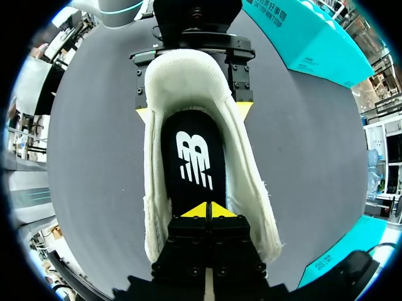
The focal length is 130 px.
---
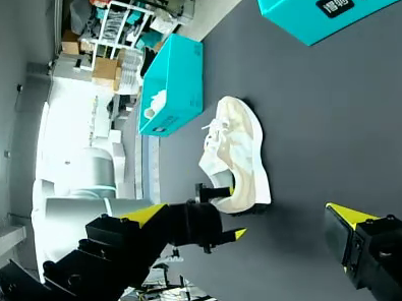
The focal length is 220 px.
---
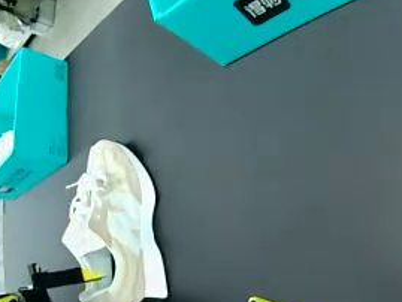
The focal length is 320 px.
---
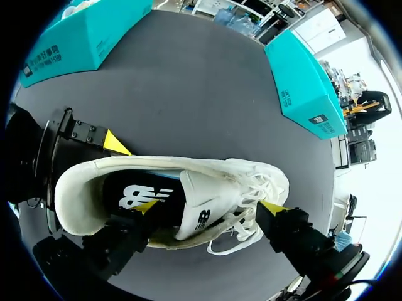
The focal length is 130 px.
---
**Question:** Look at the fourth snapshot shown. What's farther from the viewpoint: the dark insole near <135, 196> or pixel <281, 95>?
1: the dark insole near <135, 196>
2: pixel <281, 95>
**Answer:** 2

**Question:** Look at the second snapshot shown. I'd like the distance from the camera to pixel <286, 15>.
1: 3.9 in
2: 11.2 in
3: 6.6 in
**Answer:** 2

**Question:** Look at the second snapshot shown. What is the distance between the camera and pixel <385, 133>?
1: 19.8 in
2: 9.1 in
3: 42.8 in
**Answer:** 2

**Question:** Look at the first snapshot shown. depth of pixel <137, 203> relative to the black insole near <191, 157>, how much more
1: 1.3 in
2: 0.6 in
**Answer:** 1

